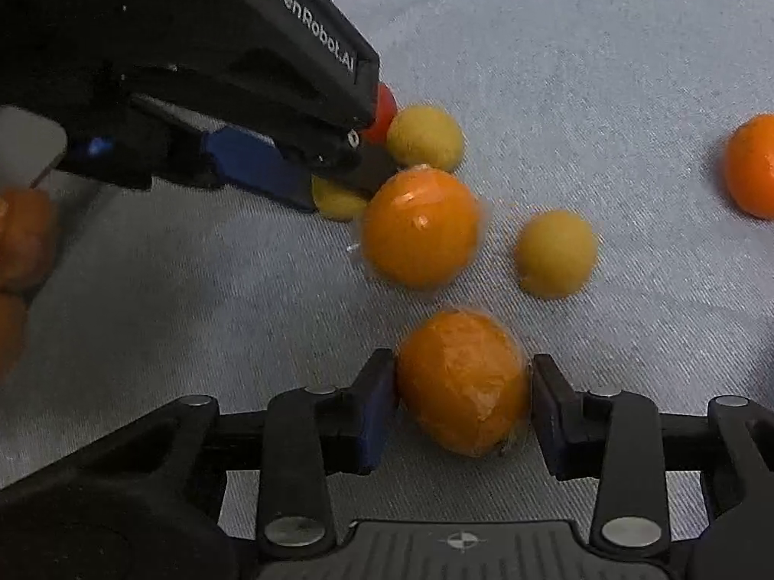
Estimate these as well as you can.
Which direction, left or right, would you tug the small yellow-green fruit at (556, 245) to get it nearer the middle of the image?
left
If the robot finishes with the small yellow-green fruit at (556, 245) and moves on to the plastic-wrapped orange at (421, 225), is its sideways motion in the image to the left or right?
left
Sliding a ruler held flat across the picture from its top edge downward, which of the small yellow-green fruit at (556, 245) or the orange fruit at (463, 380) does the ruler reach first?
the small yellow-green fruit
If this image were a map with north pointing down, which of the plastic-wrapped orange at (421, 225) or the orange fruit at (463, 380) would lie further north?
the orange fruit
